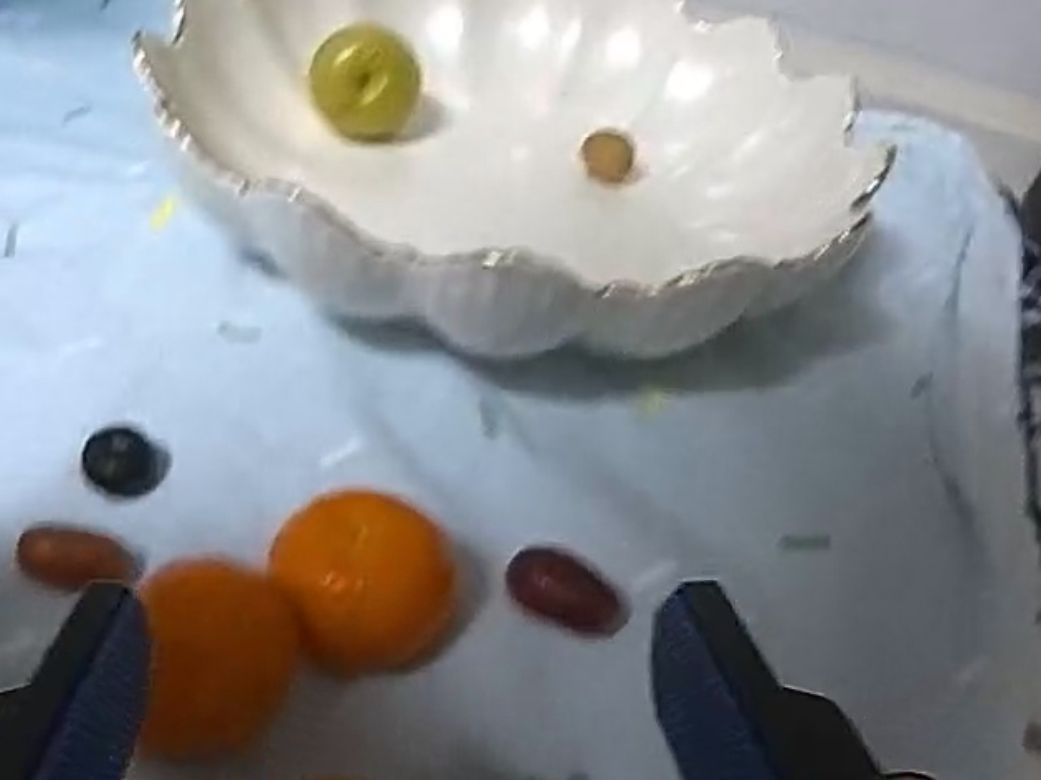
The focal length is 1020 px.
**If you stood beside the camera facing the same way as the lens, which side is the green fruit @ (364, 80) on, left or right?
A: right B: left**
B

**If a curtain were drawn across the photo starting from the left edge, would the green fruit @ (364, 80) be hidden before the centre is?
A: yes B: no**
A

